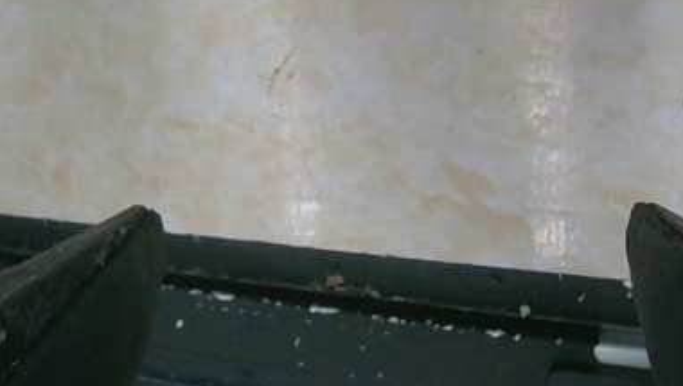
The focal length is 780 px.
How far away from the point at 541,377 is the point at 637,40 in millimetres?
174

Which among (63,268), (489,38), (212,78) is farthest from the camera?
(212,78)

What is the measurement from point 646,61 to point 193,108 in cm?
23.5

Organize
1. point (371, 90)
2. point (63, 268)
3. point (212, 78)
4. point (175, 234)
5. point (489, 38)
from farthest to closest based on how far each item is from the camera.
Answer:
point (175, 234)
point (212, 78)
point (371, 90)
point (489, 38)
point (63, 268)

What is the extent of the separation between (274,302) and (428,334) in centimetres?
9.1

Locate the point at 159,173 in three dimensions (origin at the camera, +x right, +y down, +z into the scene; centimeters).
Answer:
(-10.1, -1.2, 45.0)

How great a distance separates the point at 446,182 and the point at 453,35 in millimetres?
72

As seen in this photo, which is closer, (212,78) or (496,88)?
(496,88)

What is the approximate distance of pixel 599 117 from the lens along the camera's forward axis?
1.094 feet

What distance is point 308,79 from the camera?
38.9cm

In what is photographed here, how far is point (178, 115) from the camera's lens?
0.43 meters

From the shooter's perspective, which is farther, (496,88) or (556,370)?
(556,370)

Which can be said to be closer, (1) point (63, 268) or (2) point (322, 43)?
(1) point (63, 268)

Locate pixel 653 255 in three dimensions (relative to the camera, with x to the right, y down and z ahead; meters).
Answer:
(0.054, 0.011, 0.132)

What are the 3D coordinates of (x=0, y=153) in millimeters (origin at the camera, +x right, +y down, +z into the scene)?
(-208, -26, 498)

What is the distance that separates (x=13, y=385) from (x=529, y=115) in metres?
0.28

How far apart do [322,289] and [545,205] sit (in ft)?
0.48

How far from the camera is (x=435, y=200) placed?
38.2 cm

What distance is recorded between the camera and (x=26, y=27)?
1.492ft

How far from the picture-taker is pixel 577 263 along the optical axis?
14.25 inches

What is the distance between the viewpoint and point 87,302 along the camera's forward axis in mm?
118

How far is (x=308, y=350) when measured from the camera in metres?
0.45

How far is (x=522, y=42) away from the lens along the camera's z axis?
0.34 m
